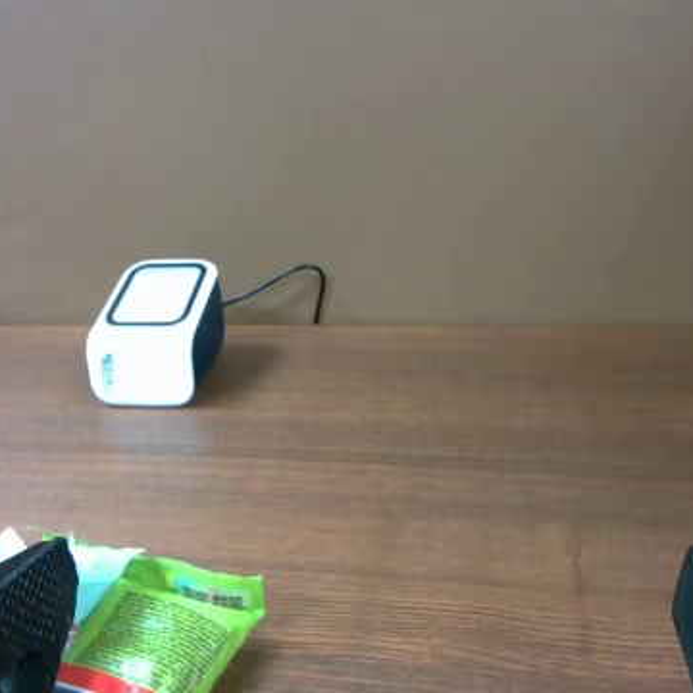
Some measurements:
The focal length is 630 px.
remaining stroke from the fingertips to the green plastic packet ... 114mm
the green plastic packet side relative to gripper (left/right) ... left
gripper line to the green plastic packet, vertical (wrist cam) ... down by 148mm
